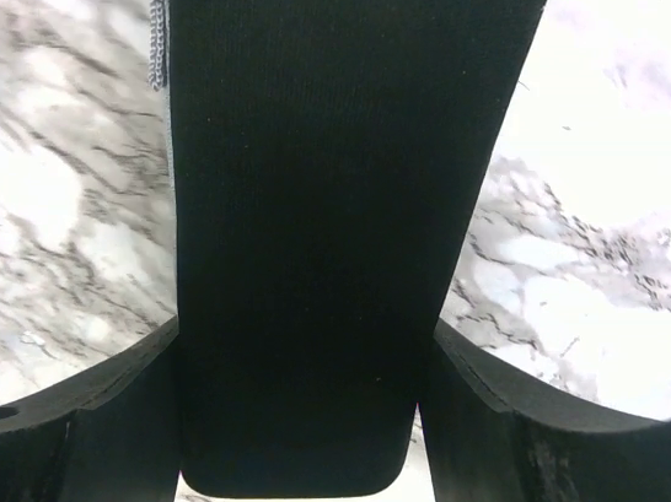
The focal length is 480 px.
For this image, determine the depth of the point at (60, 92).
131mm
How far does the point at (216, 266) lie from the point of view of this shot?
106mm
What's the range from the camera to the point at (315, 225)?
104mm
